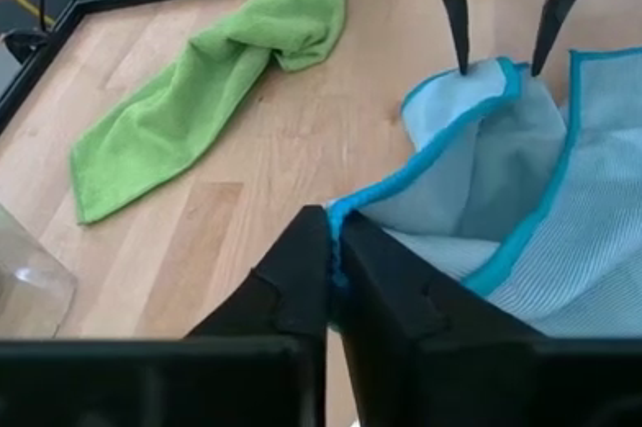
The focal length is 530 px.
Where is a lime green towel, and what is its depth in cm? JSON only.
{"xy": [158, 130], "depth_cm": 47.9}
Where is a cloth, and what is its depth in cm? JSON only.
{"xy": [559, 242], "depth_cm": 25.6}
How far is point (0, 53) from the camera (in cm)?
281.7
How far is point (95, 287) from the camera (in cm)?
41.5
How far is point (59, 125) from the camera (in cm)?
58.2
